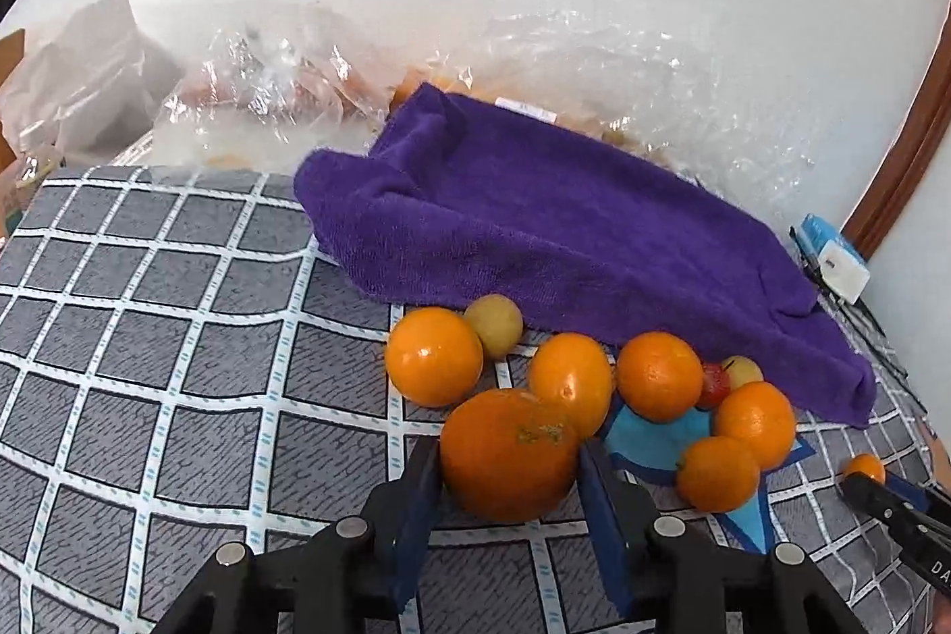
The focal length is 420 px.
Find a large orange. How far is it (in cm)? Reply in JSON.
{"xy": [509, 447], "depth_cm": 10.5}
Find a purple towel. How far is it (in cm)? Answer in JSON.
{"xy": [468, 201], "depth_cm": 23.6}
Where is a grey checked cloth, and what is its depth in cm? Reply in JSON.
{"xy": [183, 387], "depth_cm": 11.2}
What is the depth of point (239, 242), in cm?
16.1
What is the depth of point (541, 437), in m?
0.11
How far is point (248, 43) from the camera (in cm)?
20.2
